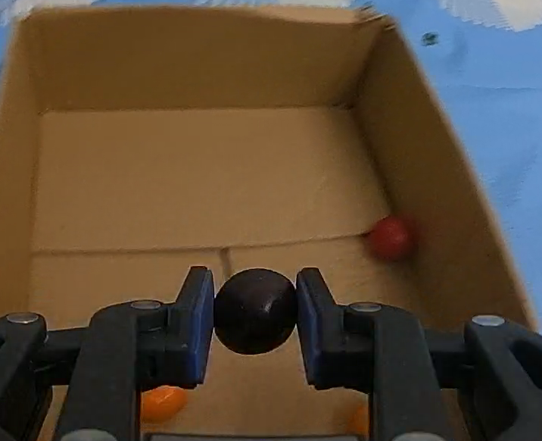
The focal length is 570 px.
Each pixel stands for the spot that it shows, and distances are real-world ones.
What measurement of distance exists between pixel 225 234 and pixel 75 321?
12.4 cm

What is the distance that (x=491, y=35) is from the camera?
0.627 m

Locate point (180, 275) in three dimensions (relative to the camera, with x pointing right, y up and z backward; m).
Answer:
(-0.062, -0.038, -0.382)

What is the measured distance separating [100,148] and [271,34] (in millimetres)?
160

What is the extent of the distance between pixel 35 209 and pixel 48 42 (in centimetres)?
12.4

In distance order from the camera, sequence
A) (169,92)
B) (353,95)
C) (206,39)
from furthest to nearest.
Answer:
(353,95)
(169,92)
(206,39)

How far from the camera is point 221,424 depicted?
32.8 cm

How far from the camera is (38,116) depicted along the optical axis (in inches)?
16.19

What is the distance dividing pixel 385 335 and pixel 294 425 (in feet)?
0.851

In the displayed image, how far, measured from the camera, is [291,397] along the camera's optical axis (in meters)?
0.346

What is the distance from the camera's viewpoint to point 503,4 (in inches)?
26.28

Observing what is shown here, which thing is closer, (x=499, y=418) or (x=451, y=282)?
(x=499, y=418)

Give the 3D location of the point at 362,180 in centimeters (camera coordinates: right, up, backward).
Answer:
(7.4, 3.1, -45.0)

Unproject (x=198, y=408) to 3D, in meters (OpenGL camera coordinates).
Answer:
(-0.043, -0.116, -0.332)

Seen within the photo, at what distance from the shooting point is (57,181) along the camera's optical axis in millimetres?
399

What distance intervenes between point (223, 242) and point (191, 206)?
37mm

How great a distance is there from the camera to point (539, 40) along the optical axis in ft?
2.112

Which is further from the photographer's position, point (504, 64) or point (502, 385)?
point (504, 64)

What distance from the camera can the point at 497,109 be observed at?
1.835 feet

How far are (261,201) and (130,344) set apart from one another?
1.100 feet

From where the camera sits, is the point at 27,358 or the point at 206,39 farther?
the point at 206,39

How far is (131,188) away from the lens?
0.411 metres

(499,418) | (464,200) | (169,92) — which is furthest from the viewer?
(169,92)
